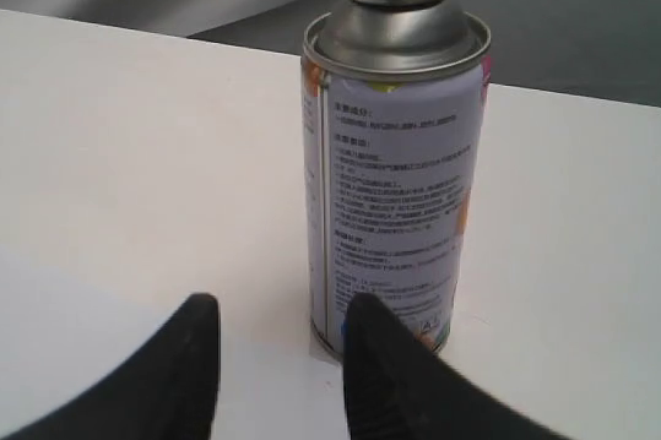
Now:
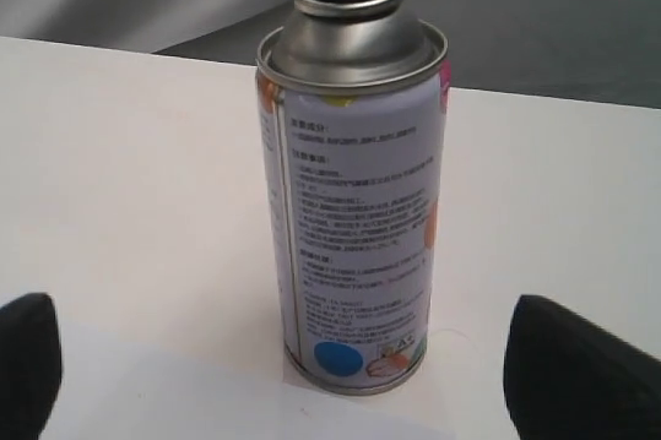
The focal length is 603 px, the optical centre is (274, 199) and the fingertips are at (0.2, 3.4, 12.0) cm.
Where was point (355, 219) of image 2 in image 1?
[391, 202]
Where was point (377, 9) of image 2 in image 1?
out of view
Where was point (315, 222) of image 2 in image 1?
[352, 204]
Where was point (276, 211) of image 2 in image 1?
[313, 192]
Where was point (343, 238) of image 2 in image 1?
[378, 220]
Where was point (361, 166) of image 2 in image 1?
[400, 151]
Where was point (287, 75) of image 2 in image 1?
[334, 60]
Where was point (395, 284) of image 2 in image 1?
[424, 268]
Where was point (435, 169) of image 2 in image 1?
[471, 158]
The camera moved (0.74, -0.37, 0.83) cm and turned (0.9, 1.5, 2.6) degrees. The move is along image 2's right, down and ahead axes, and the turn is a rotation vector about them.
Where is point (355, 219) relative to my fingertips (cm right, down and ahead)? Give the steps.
In image 1: (391, 202)
Lens distortion: small
With the camera's turn undone = (391, 202) rotated by (-0.9, -1.5, -2.6) degrees = (375, 207)
Shift in x = 375 - 355 = 20 px
Pixels from centre = 375 - 274 = 101 px
Depth = (focal length · move right - pixels from centre · move ahead) / shift = (603 · 0.74 - 101 · 0.83) / 20 = (446.22 - 83.83) / 20 = 362.39 / 20 = 18.1 cm
Right of the camera = (x - centre x) · depth / focal length = (355 - 274) · 18.1 / 603 = 2.4 cm
Down from the camera = (y - centre y) · depth / focal length = (219 - 199) · 18.1 / 603 = 0.6 cm
From the fingertips = (right, down, depth) - fingertips = (2.4, 0.6, 18.1) - (0.2, 3.4, 12.0) = (2.2, -2.8, 6.1) cm
Is that point where the fingertips would close? no
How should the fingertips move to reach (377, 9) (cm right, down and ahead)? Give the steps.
In image 1: out of view, so can't triangulate
Depth by eye ≈ 16.8 cm
Right of the camera = (x - centre x) · depth / focal length = (377 - 274) · 16.8 / 603 = 2.9 cm
Down from the camera = (y - centre y) · depth / focal length = (9 - 199) · 16.8 / 603 = -5.3 cm
From the fingertips = (right, down, depth) - fingertips = (2.9, -5.3, 16.8) - (0.2, 3.4, 12.0) = (2.7, -8.7, 4.8) cm
Is that point where the fingertips would close? no
